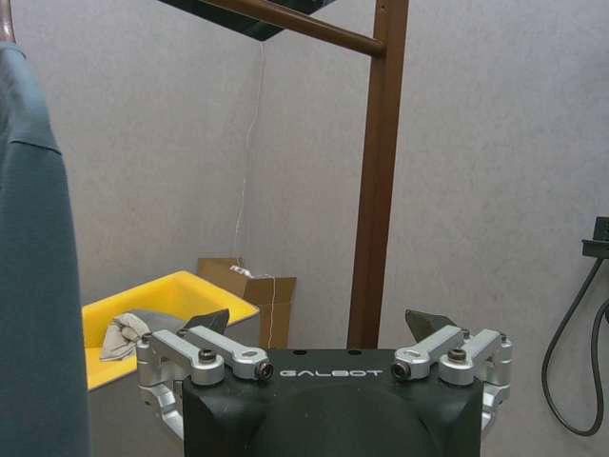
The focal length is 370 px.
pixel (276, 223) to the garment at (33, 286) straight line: 6 ft.
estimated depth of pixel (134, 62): 6 ft.
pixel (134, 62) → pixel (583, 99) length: 6 ft.
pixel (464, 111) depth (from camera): 4 ft.
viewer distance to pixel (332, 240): 5 ft.
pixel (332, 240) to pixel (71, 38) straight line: 5 ft.
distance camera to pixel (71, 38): 6 ft.
